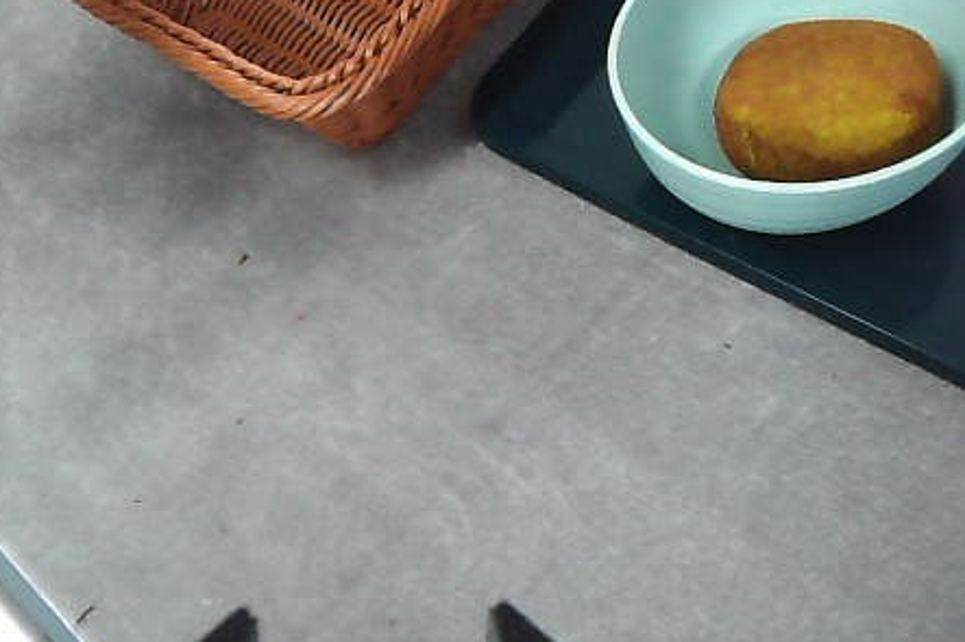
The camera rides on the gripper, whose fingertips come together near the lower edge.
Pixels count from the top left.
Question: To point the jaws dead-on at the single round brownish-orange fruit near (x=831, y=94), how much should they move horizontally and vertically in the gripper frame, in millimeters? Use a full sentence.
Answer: To line the gripper up with the single round brownish-orange fruit near (x=831, y=94) in its own frame, it should move 144 mm to the right and 51 mm up.

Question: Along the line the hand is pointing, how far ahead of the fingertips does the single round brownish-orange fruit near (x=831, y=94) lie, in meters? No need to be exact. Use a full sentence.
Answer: Only counting the approach direction, the single round brownish-orange fruit near (x=831, y=94) is forward of the fingertip plane by 0.22 m.

